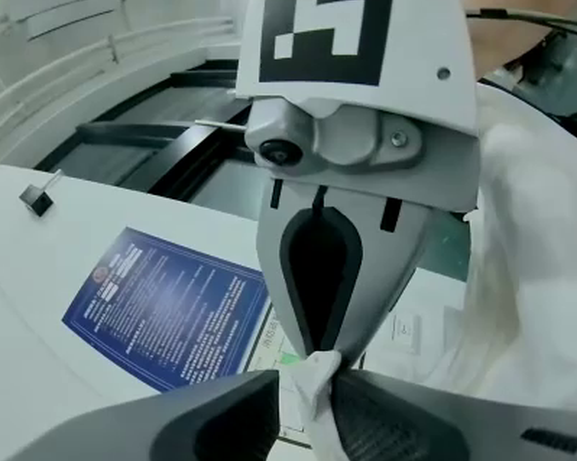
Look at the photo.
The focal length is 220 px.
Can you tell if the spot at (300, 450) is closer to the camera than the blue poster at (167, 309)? Yes.
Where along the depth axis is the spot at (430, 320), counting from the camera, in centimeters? 41 centimeters.
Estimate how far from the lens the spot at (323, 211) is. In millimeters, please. 122 millimeters.
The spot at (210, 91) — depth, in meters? 2.80 meters.
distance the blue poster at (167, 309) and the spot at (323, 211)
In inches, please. 17 inches.
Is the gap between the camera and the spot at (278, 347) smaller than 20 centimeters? No.
